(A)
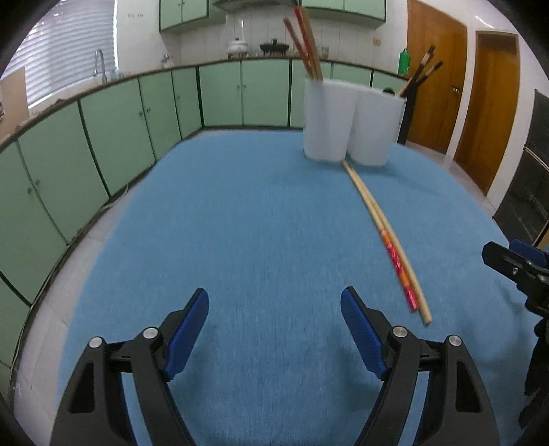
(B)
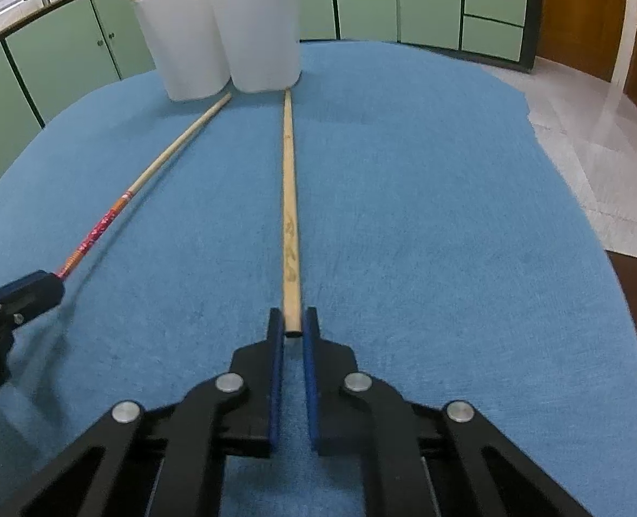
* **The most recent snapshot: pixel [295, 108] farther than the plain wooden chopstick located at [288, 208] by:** 0.086 metres
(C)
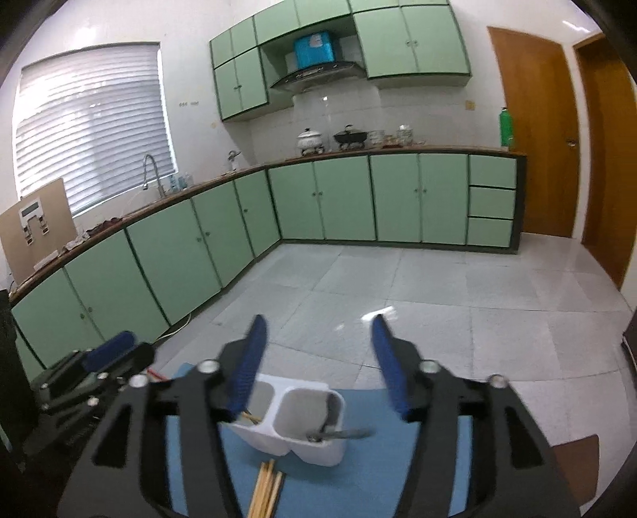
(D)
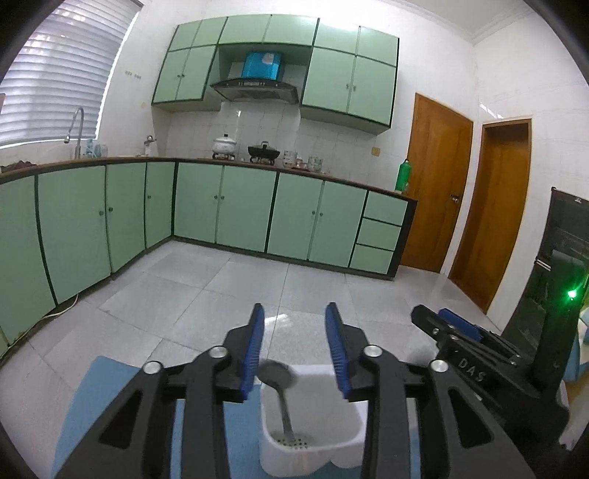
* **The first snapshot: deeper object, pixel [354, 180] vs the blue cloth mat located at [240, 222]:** Pixel [354, 180]
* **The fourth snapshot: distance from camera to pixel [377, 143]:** 2.016 metres
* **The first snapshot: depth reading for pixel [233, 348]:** 0.119 metres
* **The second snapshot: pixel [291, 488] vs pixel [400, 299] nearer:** Pixel [291, 488]
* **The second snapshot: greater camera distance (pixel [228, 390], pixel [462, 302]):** Pixel [462, 302]
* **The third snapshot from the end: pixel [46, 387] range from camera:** 0.124 metres
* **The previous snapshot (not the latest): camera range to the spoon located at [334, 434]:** 0.193 metres
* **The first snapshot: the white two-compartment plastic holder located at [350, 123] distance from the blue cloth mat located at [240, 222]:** 0.211 metres
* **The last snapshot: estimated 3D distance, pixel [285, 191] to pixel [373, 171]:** 1.019 metres
